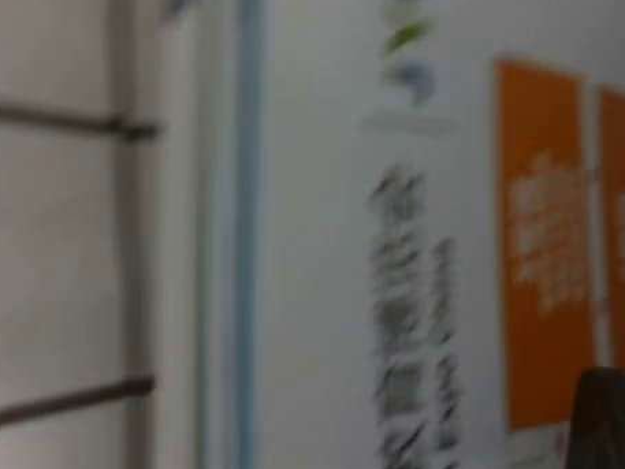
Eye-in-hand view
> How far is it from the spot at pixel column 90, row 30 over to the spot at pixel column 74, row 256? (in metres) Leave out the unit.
0.043
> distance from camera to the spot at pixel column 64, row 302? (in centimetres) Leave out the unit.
14.5
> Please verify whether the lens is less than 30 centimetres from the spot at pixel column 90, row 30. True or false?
true
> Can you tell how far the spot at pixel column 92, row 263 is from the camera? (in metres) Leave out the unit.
0.150
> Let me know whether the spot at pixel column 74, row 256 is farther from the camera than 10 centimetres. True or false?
true
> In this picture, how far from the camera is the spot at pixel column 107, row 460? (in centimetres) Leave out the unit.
14.8
